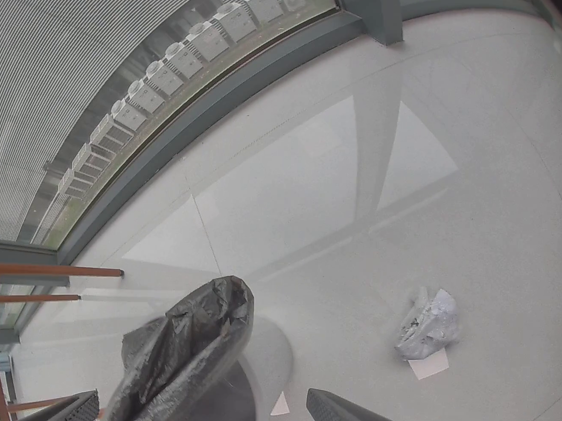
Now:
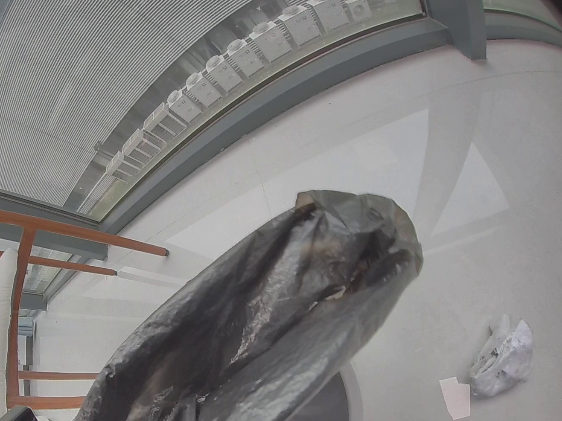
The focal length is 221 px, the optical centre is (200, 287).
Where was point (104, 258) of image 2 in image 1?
[66, 284]
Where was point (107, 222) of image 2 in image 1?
[64, 249]
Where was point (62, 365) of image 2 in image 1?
[46, 393]
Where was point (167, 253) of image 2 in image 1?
[122, 273]
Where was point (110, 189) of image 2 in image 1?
[61, 215]
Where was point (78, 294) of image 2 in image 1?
[48, 321]
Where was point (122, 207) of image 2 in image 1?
[75, 234]
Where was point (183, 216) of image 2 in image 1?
[131, 236]
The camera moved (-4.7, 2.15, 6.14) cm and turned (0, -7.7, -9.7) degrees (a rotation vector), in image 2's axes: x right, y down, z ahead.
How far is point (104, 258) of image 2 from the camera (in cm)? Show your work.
Same point in image 1: (66, 284)
Lens distortion: too large to triangulate
Estimated depth ≈ 100.0 cm
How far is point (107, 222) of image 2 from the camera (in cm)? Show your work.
Same point in image 1: (64, 249)
Lens distortion: too large to triangulate
Estimated depth ≈ 90.6 cm
